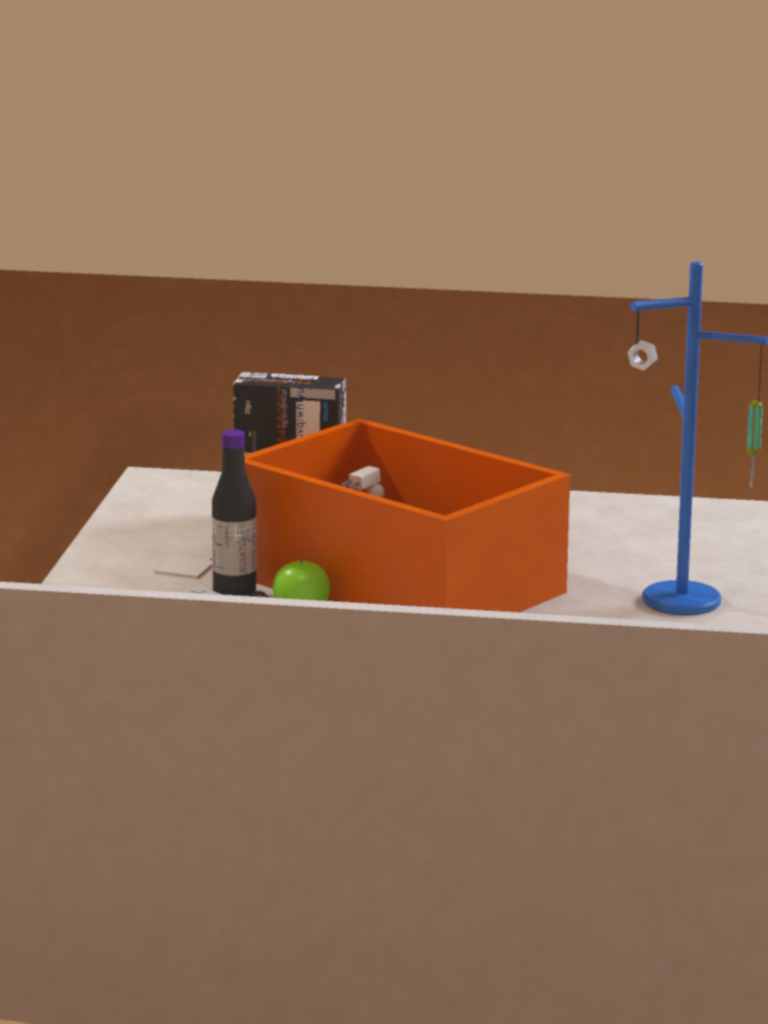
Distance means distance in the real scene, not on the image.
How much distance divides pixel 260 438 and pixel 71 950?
0.93 metres

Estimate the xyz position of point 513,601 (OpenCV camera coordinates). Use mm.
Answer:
(173, 119, 3909)

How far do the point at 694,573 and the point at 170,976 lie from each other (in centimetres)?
99.5

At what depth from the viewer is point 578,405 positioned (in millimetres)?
7467

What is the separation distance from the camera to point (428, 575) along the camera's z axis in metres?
3.80

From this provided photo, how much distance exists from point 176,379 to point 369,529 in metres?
3.86

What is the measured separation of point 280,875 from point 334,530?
588mm

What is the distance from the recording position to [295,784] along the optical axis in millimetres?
3434

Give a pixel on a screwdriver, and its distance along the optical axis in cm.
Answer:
(754, 433), 384.4 cm

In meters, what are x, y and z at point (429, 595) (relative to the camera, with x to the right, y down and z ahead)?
(0.059, 0.109, 3.810)

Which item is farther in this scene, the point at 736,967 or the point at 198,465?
the point at 198,465

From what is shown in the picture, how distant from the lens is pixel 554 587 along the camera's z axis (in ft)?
13.04

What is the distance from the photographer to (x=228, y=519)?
153.98 inches

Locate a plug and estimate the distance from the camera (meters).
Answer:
(363, 478), 4.067 meters

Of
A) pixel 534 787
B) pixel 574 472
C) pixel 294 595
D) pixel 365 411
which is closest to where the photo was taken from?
pixel 534 787

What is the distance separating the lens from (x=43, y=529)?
21.398 ft

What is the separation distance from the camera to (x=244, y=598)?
3.38 metres

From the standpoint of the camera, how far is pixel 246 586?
394.7 centimetres

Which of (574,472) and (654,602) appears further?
(574,472)
